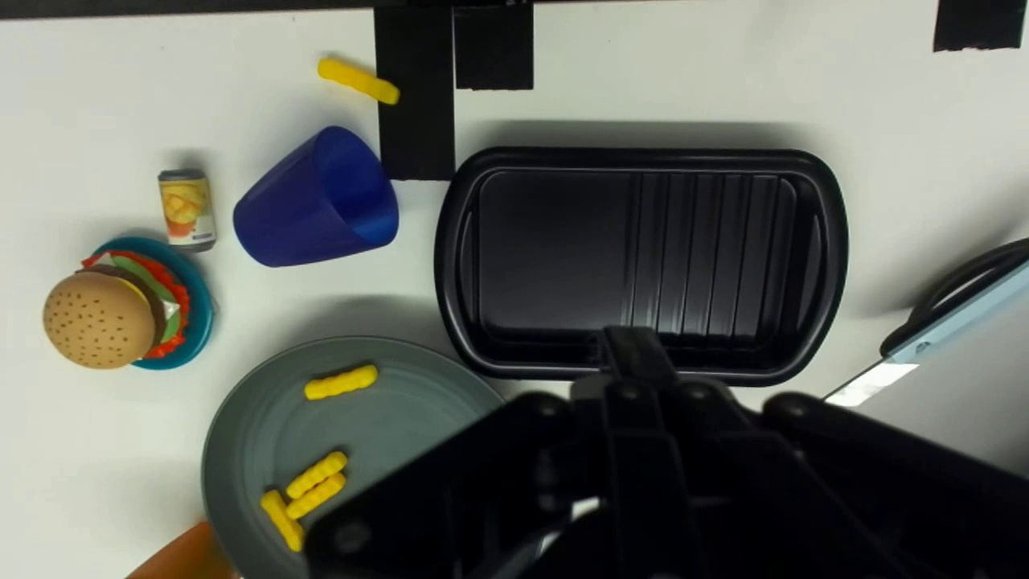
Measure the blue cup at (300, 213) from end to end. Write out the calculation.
Actual size ≈ 9.9 cm
Edge pixels: (242, 243), (383, 172)
Size in pixels = √((383 - 242)² + (243 - 172)²) = 158 px
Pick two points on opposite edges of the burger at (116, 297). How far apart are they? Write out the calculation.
Actual size ≈ 7.8 cm
Edge pixels: (116, 251), (116, 367)
Size in pixels = 367 - 251 = 116 px
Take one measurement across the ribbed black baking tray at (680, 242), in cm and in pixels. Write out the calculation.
Actual size ≈ 25.8 cm
Edge pixels: (435, 264), (845, 268)
Size in pixels = √((845 - 435)² + (268 - 264)²) = 410 px
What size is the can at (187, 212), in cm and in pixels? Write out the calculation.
Actual size ≈ 5.4 cm
Edge pixels: (181, 169), (193, 251)
Size in pixels = √((193 - 181)² + (251 - 169)²) = 83 px
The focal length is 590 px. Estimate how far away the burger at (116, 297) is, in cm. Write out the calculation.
Distance = focal length × actual size / size in pixels = 590 × 7.8 / 116 = 39.7 cm
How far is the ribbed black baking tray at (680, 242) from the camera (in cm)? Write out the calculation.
Distance = focal length × actual size / size in pixels = 590 × 25.8 / 410 = 37.1 cm
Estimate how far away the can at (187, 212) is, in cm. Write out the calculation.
Distance = focal length × actual size / size in pixels = 590 × 5.4 / 83 = 38.4 cm
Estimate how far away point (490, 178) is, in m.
0.392
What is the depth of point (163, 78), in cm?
38.9
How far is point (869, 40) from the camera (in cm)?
35.9
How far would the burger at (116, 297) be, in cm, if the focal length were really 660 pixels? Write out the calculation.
Distance = focal length × actual size / size in pixels = 660 × 7.8 / 116 = 44.4 cm
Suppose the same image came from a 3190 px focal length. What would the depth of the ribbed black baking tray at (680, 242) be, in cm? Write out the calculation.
Distance = focal length × actual size / size in pixels = 3190 × 25.8 / 410 = 200.7 cm
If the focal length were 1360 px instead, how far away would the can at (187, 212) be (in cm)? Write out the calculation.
Distance = focal length × actual size / size in pixels = 1360 × 5.4 / 83 = 88.5 cm
